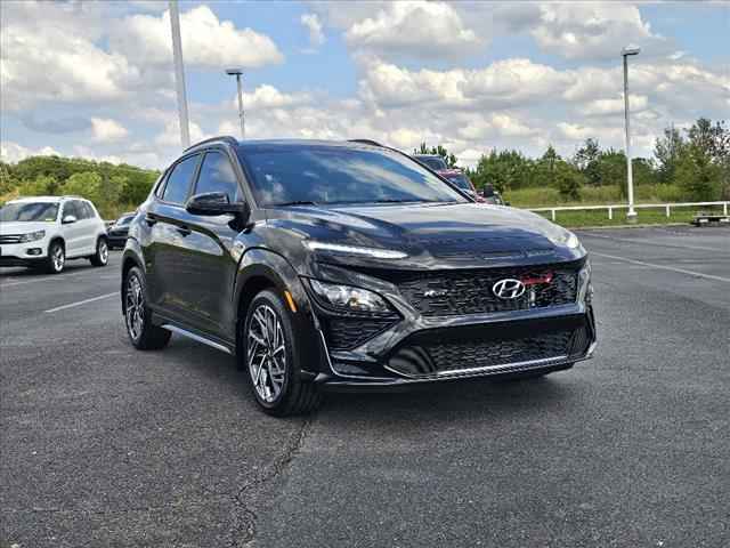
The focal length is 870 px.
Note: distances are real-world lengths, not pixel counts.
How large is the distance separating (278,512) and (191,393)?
8.17ft

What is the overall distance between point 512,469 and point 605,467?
41 centimetres

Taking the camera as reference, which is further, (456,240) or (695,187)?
(695,187)

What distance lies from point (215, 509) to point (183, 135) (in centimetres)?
2075

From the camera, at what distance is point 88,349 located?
777 centimetres

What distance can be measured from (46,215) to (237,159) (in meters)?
15.4

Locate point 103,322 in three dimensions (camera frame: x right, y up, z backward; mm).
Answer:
(-2916, -540, -9641)

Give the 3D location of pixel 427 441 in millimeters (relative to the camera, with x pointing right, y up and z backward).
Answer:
(318, -855, -4426)

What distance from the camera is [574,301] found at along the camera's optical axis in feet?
16.1

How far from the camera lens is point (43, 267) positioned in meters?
19.2

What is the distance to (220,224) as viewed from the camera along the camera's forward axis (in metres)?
5.71

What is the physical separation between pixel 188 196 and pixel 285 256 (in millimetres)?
2044

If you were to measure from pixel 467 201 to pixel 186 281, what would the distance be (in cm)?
211

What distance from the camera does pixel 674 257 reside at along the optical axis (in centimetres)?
1689

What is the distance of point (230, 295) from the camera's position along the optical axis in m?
5.51

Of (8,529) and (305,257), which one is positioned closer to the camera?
(8,529)

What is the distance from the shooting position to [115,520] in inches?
137

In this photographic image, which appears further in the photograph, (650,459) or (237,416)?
(237,416)

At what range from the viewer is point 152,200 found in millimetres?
7391

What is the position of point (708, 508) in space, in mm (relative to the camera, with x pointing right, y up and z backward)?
(1331, -907, -3350)

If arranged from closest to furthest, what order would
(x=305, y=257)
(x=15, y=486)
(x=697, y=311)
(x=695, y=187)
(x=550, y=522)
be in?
(x=550, y=522) < (x=15, y=486) < (x=305, y=257) < (x=697, y=311) < (x=695, y=187)

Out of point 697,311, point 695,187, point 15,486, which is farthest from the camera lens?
point 695,187

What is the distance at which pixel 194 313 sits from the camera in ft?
20.3
